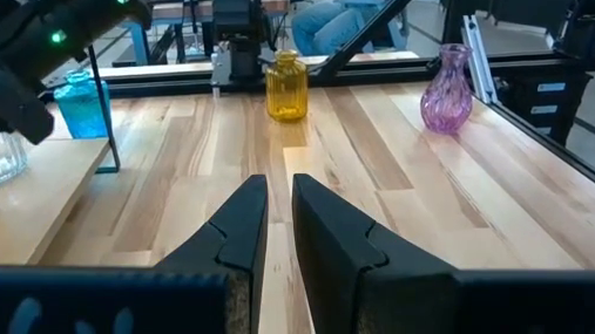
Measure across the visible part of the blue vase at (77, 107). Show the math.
Physical span ~ 5.2 cm
Edges: (61, 112), (99, 101)
Span in the image = sqrt((99 - 61)**2 + (112 - 101)**2) = 40 px
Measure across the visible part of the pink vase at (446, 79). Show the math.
Physical span ~ 11.5 cm
Edges: (446, 45), (446, 134)
Span in the image = 134 - 45 = 89 px
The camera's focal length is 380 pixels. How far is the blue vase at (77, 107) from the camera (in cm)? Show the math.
Depth = focal length * physical span / span in the image = 380 * 5.2 / 40 = 49.4 cm
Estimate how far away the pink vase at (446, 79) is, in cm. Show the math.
Depth = focal length * physical span / span in the image = 380 * 11.5 / 89 = 49.1 cm
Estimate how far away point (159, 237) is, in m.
0.359
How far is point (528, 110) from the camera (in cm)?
68.4
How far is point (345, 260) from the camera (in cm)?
6.4
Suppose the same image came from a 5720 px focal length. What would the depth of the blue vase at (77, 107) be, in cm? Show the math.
Depth = focal length * physical span / span in the image = 5720 * 5.2 / 40 = 743.6 cm
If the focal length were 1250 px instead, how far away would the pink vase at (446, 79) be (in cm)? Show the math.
Depth = focal length * physical span / span in the image = 1250 * 11.5 / 89 = 161.5 cm
